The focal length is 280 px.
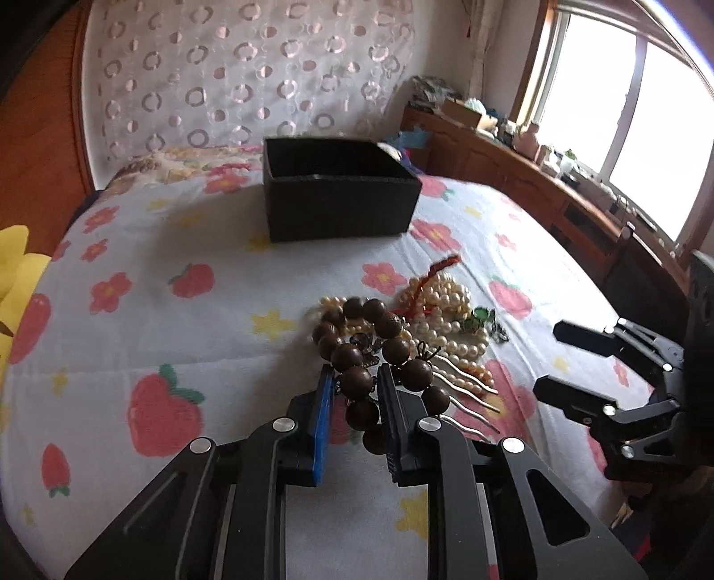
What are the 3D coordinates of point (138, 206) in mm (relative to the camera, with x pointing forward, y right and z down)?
(228, -253, -112)

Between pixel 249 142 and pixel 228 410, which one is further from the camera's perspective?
pixel 249 142

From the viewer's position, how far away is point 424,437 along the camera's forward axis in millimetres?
74

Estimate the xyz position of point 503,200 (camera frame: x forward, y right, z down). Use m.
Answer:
(0.408, 0.257, -0.179)

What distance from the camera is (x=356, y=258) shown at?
0.720 ft

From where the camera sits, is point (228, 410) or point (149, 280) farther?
point (149, 280)

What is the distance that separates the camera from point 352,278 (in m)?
0.203

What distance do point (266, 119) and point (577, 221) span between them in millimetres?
2003

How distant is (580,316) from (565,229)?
1124 mm

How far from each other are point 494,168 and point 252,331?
1.621 metres

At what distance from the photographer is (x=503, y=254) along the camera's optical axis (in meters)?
0.277

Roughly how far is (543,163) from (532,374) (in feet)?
4.936

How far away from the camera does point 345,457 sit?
119 millimetres

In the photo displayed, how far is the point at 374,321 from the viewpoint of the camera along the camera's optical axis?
14.2cm

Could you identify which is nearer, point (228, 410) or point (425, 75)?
point (228, 410)

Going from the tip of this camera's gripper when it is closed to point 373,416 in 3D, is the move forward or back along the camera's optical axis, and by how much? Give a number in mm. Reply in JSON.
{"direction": "back", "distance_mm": 23}

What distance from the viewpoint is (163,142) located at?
4.306ft

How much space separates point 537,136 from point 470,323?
170.5cm

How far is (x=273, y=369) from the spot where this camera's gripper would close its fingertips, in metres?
0.047

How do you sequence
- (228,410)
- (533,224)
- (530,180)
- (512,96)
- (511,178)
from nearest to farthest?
(228,410) → (533,224) → (530,180) → (511,178) → (512,96)

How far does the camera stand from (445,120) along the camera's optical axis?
1504mm

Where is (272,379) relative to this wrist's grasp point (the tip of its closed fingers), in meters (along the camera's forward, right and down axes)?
(0.009, -0.045, 0.006)

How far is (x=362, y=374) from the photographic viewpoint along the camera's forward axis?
110mm

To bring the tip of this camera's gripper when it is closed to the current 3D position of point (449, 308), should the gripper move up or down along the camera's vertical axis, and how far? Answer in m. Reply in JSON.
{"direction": "up", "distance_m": 0.031}

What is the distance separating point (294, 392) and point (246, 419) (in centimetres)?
3.0

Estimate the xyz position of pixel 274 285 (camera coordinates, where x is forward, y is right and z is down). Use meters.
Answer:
(0.185, -0.057, -0.012)

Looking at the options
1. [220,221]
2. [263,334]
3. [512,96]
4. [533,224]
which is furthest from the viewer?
[512,96]
